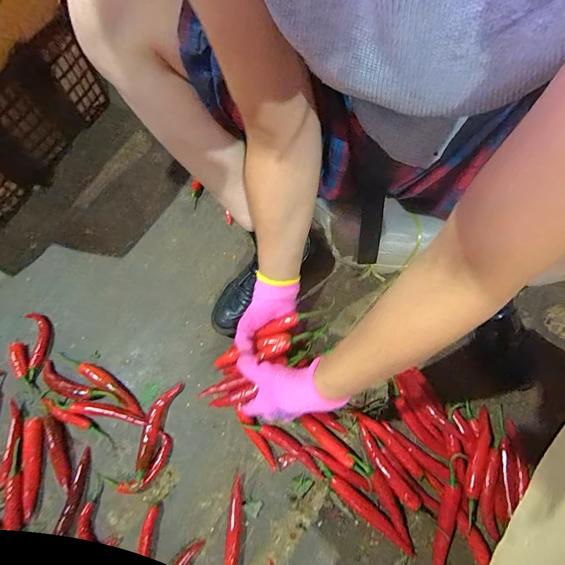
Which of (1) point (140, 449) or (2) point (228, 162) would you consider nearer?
(2) point (228, 162)

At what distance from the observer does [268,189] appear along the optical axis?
1.234ft

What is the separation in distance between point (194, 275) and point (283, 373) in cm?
32.9

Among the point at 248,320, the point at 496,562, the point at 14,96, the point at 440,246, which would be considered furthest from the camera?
the point at 14,96

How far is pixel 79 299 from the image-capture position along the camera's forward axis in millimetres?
635

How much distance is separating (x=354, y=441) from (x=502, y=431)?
0.230 m

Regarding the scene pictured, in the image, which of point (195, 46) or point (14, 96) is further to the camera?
point (14, 96)

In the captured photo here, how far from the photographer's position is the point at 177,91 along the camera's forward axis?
341 mm

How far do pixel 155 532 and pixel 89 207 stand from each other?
0.637 m

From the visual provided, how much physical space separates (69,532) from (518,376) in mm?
750

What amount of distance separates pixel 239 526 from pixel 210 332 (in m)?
0.299

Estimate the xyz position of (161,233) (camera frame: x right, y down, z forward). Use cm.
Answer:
(-25.5, -10.3, 67.9)

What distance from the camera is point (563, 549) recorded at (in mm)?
303

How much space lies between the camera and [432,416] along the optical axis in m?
0.491

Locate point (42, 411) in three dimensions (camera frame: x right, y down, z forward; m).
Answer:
(-0.410, 0.221, 0.549)

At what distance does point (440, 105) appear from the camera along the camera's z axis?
0.742ft

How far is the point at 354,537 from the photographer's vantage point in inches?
18.33

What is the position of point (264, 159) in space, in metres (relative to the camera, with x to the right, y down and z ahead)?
(-0.020, -0.135, 0.352)

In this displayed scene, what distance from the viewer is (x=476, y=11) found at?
0.562 feet

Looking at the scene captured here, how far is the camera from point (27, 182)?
716 millimetres

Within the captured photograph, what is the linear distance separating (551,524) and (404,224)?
38.9 cm

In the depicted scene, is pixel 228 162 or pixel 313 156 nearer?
pixel 313 156

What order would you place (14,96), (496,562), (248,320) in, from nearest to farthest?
(496,562), (248,320), (14,96)
